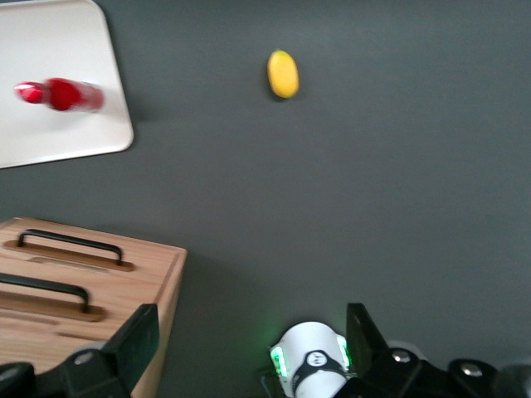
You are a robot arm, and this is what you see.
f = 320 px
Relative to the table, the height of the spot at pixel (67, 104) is 0.133 metres.
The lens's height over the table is 0.651 metres.
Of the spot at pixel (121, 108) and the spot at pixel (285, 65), the spot at pixel (285, 65) is higher.
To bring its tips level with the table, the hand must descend 0.515 metres.
